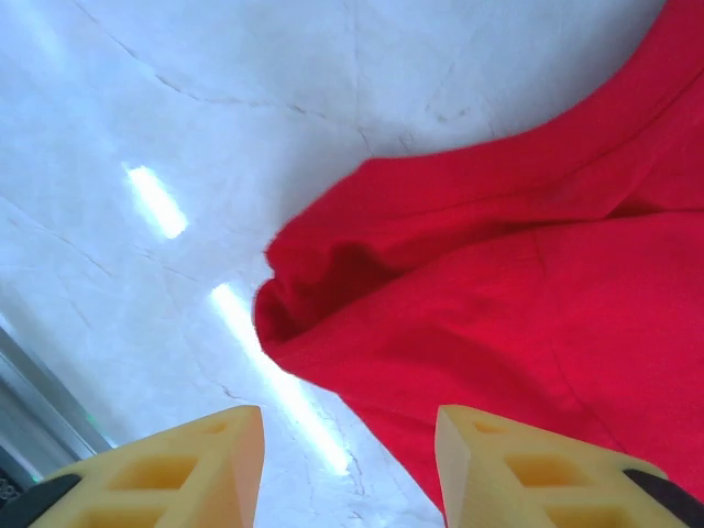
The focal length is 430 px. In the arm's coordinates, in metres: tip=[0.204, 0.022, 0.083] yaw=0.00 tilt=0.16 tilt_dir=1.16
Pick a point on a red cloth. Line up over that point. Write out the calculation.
Red cloth: pixel (514, 277)
Where the gripper would land: (339, 341)
Offset right in the image: about 0.061 m
Offset up in the image: about 0.013 m
Image right, in the arm's axes = (cos(yaw), sin(yaw)) = (cos(0.00), sin(0.00)) = (1.000, 0.000)
Image up, in the arm's axes = (-sin(yaw), cos(yaw)) = (0.000, 1.000)
Move = offset right * image right + offset up * image up = 0.061 * (1.000, 0.000) + 0.013 * (0.000, 1.000) = (0.061, 0.013) m
New position = tip + move = (0.204, 0.022) + (0.061, 0.013) = (0.265, 0.035) m
Distance to move = sqrt(0.061^2 + 0.013^2) = 0.062 m
Already lined up (within 0.02 m)? 0.062 >= 0.02, so no
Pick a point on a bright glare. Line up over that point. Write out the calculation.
Bright glare: pixel (233, 310)
Where the gripper would land: (339, 341)
Offset right in the image: about -0.037 m
Offset up in the image: about -0.002 m
Image right, in the arm's axes = (cos(yaw), sin(yaw)) = (cos(0.00), sin(0.00)) = (1.000, 0.000)
Image up, in the arm's axes = (-sin(yaw), cos(yaw)) = (0.000, 1.000)
Move = offset right * image right + offset up * image up = -0.037 * (1.000, 0.000) + (-0.002) * (0.000, 1.000) = (-0.037, -0.002) m
New position = tip + move = (0.204, 0.022) + (-0.037, -0.002) = (0.167, 0.020) m
Distance to move = sqrt((-0.037)^2 + (-0.002)^2) = 0.037 m
Already lined up (within 0.02 m)? 0.037 >= 0.02, so no
